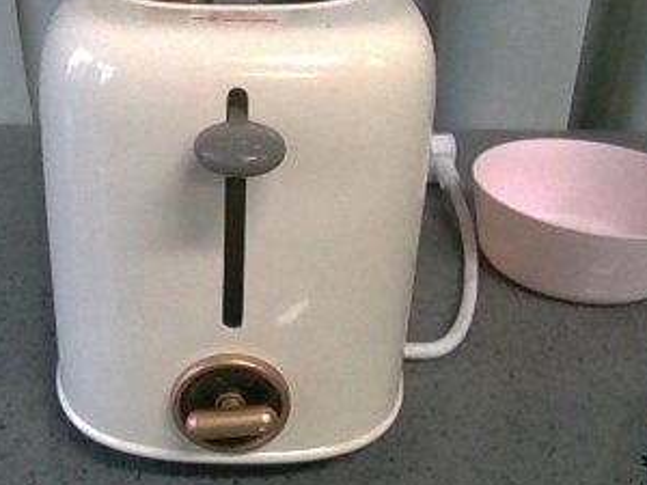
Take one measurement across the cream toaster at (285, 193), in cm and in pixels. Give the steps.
Physical size ≈ 12.1 cm
Opposite edges: (46, 193), (423, 193)
Size in pixels = 423 − 46 = 377 px
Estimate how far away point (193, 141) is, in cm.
24.9
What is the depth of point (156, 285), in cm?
27.2
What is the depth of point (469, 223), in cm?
48.0
